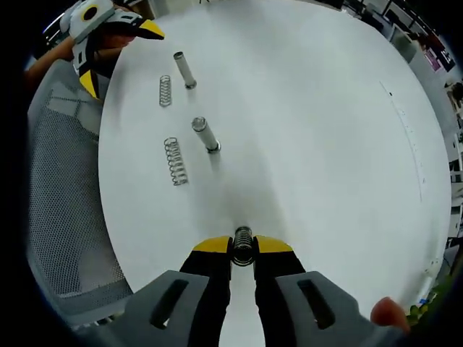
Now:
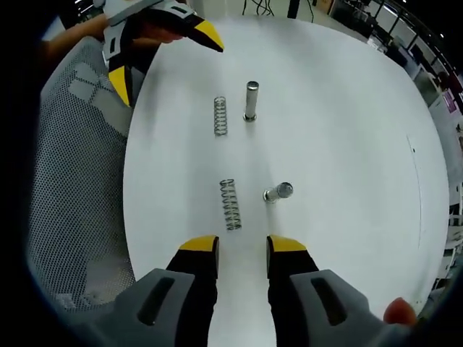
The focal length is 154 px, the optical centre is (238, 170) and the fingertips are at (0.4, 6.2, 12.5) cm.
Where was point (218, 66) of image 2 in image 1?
[166, 52]
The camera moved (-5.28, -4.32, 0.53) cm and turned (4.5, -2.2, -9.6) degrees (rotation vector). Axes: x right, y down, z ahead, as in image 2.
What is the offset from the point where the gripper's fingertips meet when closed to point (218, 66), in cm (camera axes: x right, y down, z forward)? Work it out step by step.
In image 1: (166, 52)
Lens distortion: too large to triangulate
Depth by eye ≈ 21.2 cm
Right of the camera ≈ -3.3 cm
Down from the camera ≈ -17.5 cm
From the fingertips = (right, down, depth) − fingertips = (-3.3, -17.5, 21.2) − (0.4, 6.2, 12.5) = (-3.7, -23.7, 8.7) cm
Between the fingers? no
